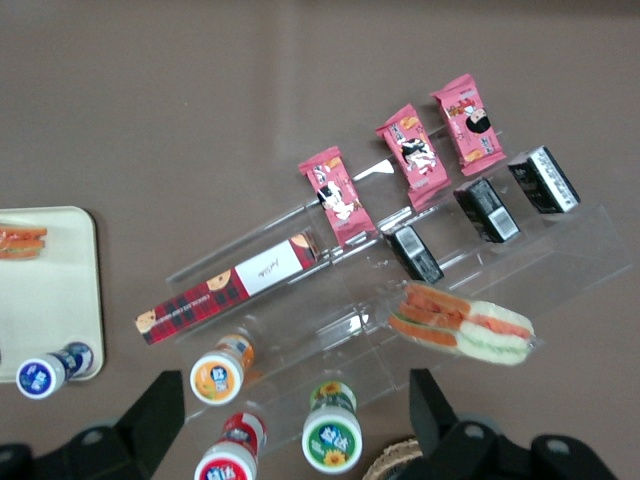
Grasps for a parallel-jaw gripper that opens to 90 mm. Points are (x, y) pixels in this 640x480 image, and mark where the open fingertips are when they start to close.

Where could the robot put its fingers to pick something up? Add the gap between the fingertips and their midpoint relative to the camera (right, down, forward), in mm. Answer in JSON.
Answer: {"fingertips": [[221, 264], [243, 307]], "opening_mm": 62, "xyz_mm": [-118, 59, 495]}

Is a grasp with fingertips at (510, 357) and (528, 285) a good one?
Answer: No

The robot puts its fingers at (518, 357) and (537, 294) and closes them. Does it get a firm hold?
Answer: No

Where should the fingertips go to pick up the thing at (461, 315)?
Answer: [[462, 359], [471, 287]]

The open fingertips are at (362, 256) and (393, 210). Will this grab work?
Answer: No

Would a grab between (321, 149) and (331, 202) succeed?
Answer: No

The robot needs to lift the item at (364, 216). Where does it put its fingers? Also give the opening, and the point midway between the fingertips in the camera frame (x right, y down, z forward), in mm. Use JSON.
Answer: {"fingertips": [[316, 210], [361, 187]], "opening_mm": 69, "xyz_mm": [20, -57, 530]}

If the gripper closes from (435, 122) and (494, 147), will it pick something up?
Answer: No

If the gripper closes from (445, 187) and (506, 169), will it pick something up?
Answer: No

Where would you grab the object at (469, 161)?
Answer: [[433, 142], [490, 111]]

